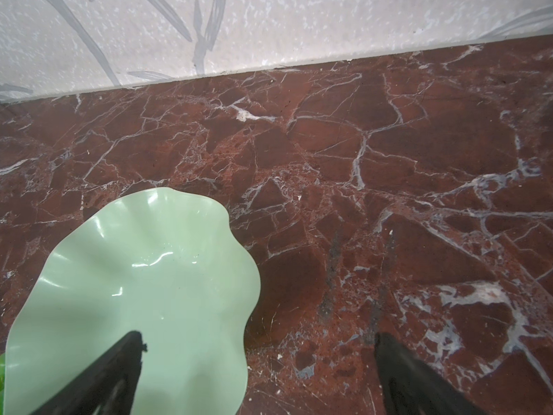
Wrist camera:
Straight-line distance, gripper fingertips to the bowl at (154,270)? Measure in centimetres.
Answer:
21.2 cm from the fingertips.
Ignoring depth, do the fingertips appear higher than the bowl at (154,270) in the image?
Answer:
No.
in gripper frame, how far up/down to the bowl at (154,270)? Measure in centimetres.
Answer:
Go 9.4 cm down.
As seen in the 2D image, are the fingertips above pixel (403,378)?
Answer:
Yes.
